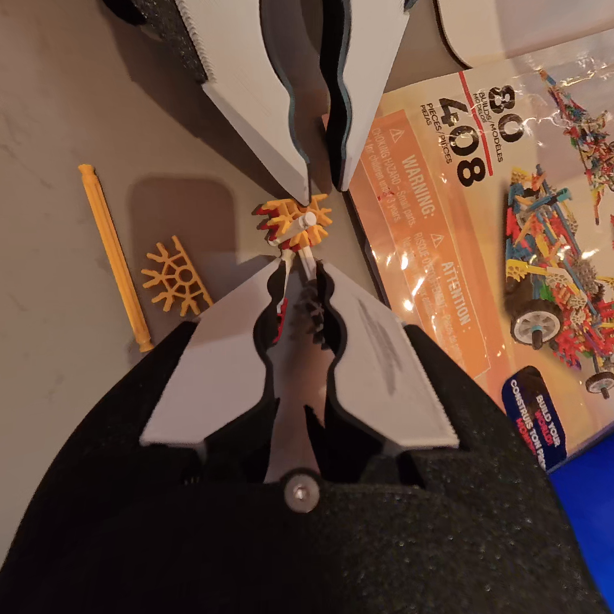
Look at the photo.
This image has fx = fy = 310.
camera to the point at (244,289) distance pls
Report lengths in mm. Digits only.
111
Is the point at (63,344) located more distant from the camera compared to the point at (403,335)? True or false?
true
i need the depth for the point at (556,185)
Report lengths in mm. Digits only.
187
